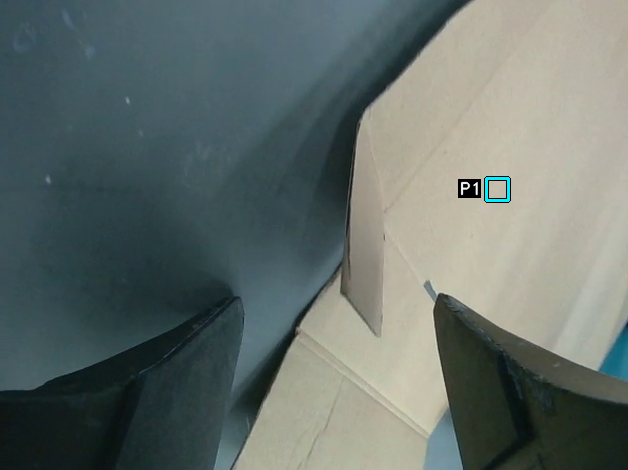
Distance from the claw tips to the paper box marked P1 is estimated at 14.3 centimeters.
